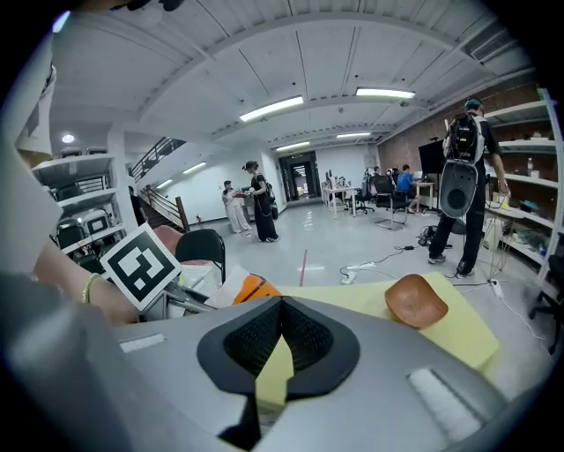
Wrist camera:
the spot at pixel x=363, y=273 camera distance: 1.2 metres
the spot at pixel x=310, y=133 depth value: 4.0 metres
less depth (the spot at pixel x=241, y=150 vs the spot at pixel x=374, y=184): The spot at pixel x=374, y=184
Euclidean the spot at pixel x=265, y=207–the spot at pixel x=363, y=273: 1.9 metres
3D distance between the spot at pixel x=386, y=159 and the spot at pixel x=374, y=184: 3.7 metres
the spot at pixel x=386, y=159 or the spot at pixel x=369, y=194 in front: The spot at pixel x=369, y=194
